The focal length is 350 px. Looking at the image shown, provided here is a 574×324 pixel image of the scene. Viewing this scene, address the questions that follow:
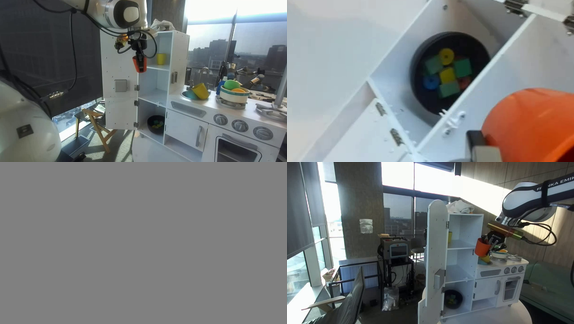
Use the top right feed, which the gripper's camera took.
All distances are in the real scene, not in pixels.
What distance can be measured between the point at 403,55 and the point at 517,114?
0.58 m

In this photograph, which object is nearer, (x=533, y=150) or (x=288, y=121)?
(x=533, y=150)

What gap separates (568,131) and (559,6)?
1.179ft

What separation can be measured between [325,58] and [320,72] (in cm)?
3.1

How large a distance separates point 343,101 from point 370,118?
0.605 feet

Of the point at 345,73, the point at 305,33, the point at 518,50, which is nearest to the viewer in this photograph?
the point at 518,50

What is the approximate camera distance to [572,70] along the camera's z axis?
535mm

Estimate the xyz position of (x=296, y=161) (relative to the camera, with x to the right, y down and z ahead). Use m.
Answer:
(-0.289, 0.174, 0.732)

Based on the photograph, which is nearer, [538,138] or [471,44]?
[538,138]

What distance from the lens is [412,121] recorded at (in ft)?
2.03

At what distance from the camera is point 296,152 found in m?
0.76

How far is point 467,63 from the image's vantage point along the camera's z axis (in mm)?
745

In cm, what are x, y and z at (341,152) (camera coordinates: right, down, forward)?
(-15.5, 12.4, 59.6)

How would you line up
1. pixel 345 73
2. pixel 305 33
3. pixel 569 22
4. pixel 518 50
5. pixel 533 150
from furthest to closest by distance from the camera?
pixel 345 73 → pixel 305 33 → pixel 518 50 → pixel 569 22 → pixel 533 150

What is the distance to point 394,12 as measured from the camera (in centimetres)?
73.2

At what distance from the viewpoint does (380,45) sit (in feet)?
2.44

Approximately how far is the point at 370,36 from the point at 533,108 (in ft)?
2.04

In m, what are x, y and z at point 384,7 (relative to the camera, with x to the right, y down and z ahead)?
(-0.095, -0.150, 0.722)

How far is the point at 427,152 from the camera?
0.48m

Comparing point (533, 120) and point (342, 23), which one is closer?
point (533, 120)

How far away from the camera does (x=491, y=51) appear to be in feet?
2.48

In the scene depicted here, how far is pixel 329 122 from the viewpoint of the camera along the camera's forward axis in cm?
75.9

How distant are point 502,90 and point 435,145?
12.3cm
